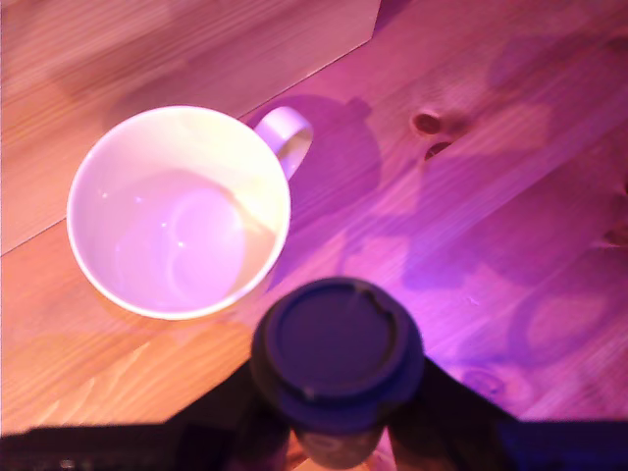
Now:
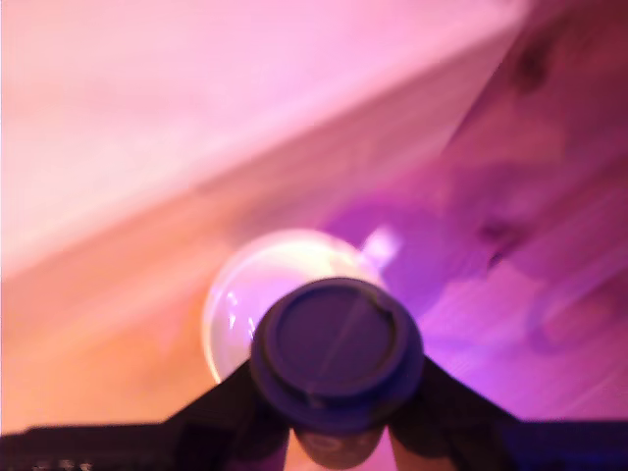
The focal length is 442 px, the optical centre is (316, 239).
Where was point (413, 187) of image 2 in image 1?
[337, 93]
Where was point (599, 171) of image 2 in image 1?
[536, 65]
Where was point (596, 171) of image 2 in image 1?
[533, 65]
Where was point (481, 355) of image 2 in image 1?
[414, 262]
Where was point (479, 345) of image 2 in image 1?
[412, 252]
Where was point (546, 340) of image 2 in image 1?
[483, 242]
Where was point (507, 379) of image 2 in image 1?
[443, 284]
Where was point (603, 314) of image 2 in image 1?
[545, 212]
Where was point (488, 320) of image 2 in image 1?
[421, 225]
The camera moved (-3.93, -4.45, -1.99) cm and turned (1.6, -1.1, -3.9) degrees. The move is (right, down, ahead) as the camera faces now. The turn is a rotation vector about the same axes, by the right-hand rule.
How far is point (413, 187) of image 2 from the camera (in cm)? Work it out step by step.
Same point in image 1: (337, 93)
Lens distortion: small
With the camera's turn undone = (337, 93) rotated by (-1.6, 1.1, 3.9) degrees = (355, 108)
Parallax in y = 108 − 187 = -79 px
Pixels from centre = 108 − 239 = -131 px
Depth = (focal length × move down − pixels from centre × move ahead) ÷ parallax = (442 × (-4.45) − (-131) × (-1.99)) ÷ (-79) = (-1966.9 − 260.69) ÷ (-79) = -2227.59 ÷ (-79) = 28.2 cm
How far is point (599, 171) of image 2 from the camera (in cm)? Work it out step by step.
Same point in image 1: (536, 65)
Lens distortion: small
With the camera's turn undone = (536, 65) rotated by (-1.6, 1.1, 3.9) degrees = (555, 93)
Parallax in y = 93 − 171 = -78 px
Pixels from centre = 93 − 239 = -146 px
Depth = (focal length × move down − pixels from centre × move ahead) ÷ parallax = (442 × (-4.45) − (-146) × (-1.99)) ÷ (-78) = (-1966.9 − 290.54) ÷ (-78) = -2257.44 ÷ (-78) = 28.9 cm
